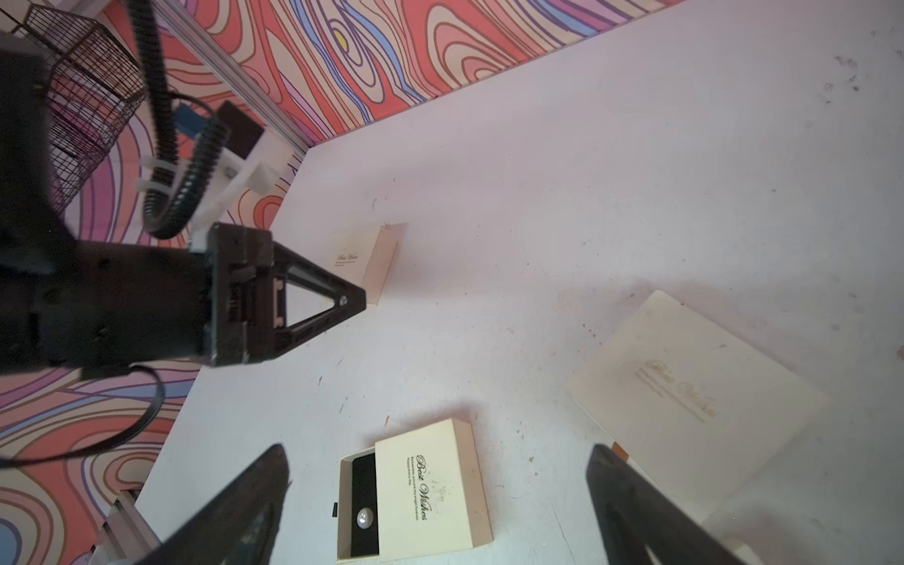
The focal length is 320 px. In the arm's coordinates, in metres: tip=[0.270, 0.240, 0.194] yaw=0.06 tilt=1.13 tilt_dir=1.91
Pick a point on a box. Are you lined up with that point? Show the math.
Box: at (701, 407)
Where the gripper would land if it went straight down: (563, 492)
Offset right in the picture ≈ 0.092 m
Offset up in the picture ≈ 0.037 m
Picture right, in the arm's axes = (cos(yaw), sin(yaw)) = (cos(0.06), sin(0.06)) = (0.998, 0.060)
Picture up, in the arm's axes = (-sin(yaw), cos(yaw)) = (-0.060, 0.998)
Move = offset right × picture right + offset up × picture up = 0.092 × (0.998, 0.060) + 0.037 × (-0.060, 0.998) = (0.090, 0.042) m
Goal = tip + move = (0.270, 0.240) + (0.090, 0.042) = (0.360, 0.282) m
Distance to move = √(0.090² + 0.042²) = 0.099 m
Lined up (within 0.02 m)? 0.099 ≥ 0.02, so no
